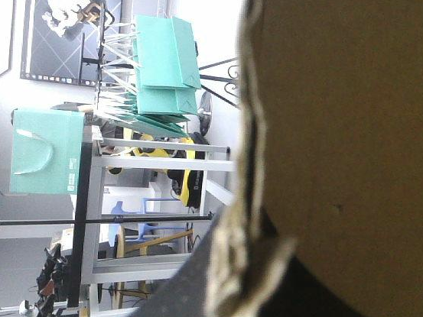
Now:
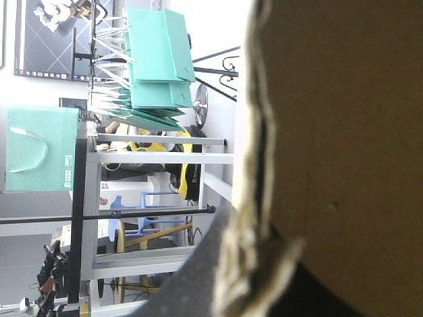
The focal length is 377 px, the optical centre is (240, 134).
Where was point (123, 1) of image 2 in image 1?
[131, 8]
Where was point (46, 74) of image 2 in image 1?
[51, 78]
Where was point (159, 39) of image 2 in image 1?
[166, 46]
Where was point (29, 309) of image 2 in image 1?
[28, 312]
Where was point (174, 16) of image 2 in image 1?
[181, 23]
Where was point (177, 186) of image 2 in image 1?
[178, 193]
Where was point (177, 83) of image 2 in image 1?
[183, 90]
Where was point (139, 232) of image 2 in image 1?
[139, 238]
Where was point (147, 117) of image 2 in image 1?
[152, 122]
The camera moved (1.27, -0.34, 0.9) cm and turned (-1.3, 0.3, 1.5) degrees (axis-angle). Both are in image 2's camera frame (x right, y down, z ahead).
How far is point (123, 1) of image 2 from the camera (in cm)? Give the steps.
Match in image 1: (131, 8)
Lens distortion: small
Without the rotation = (131, 8) rotated by (1.3, -0.3, -1.5) degrees = (125, 1)
Shift in x = 125 - 123 = 2 px, too small to triangulate
Estimated depth: about 493.2 cm
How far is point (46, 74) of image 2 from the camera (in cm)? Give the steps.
Match in image 1: (51, 78)
Lens distortion: small
Without the rotation = (51, 78) rotated by (1.3, -0.3, -1.5) degrees = (46, 74)
Shift in x = 46 - 46 = 0 px, too small to triangulate
Estimated depth: about 495.8 cm
